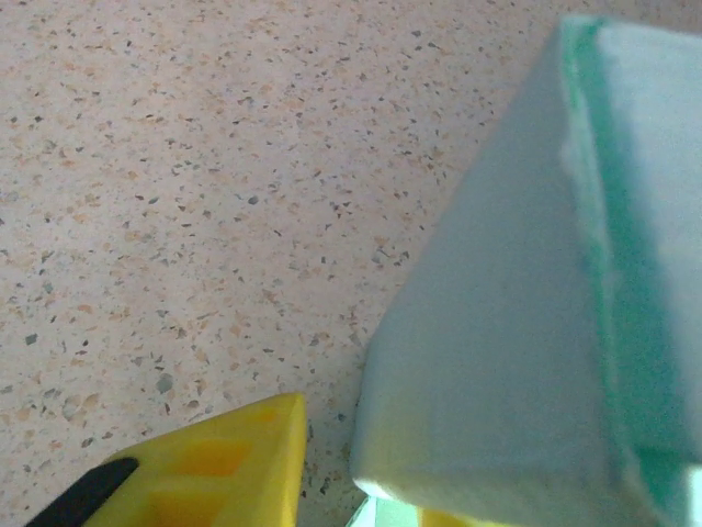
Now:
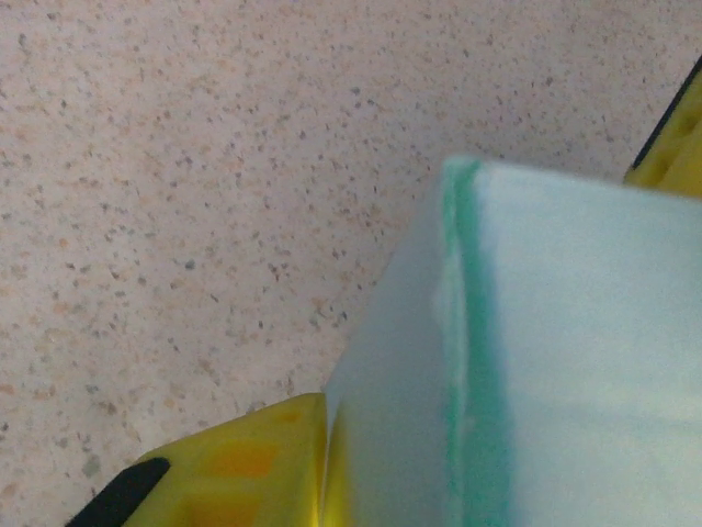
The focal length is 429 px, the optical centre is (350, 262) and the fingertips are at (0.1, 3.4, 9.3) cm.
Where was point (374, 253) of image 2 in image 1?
[436, 195]
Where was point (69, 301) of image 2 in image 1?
[139, 230]
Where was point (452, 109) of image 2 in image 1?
[517, 53]
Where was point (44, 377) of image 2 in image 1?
[119, 299]
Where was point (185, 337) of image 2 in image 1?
[250, 269]
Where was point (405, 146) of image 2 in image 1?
[467, 90]
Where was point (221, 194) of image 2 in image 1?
[282, 133]
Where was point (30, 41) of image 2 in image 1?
out of view
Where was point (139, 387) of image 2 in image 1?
[207, 313]
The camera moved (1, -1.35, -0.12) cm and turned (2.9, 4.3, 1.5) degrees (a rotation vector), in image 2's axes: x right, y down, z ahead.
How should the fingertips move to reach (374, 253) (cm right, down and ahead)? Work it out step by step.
In image 1: (436, 195)
Lens distortion: small
With the camera's turn undone = (436, 195) rotated by (-2.9, -4.3, -1.5) degrees = (401, 216)
Disparity in y = 216 − 253 = -37 px
Pixels from centre = 216 − 262 = -46 px
Depth = (focal length × move down − pixels from centre × move ahead) / disparity = (429 × (-1.35) − (-46) × (-0.12)) / (-37) = (-579.15 − 5.52) / (-37) = -584.67 / (-37) = 15.8 cm
Right of the camera = (x − centre x) × depth / focal length = (374 − 350) × 15.8 / 429 = 0.9 cm
Down from the camera = (y − centre y) × depth / focal length = (253 − 262) × 15.8 / 429 = -0.3 cm
Offset = (right, down, depth) − fingertips = (0.9, -0.3, 15.8) − (0.1, 3.4, 9.3) = (0.8, -3.7, 6.5) cm
Between the fingers? no
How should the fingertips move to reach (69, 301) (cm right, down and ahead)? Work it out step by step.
In image 1: (139, 230)
Lens distortion: small
With the camera's turn undone = (139, 230) rotated by (-2.9, -4.3, -1.5) degrees = (97, 257)
Disparity in y = 257 − 301 = -44 px
Pixels from centre = 257 − 262 = -5 px
Depth = (focal length × move down − pixels from centre × move ahead) / disparity = (429 × (-1.35) − (-5) × (-0.12)) / (-44) = (-579.15 − 0.6) / (-44) = -579.75 / (-44) = 13.2 cm
Right of the camera ≈ -8.8 cm
Down from the camera ≈ 1.2 cm
Offset = (right, down, depth) − fingertips = (-8.8, 1.2, 13.2) − (0.1, 3.4, 9.3) = (-8.9, -2.2, 3.9) cm
Between the fingers? no
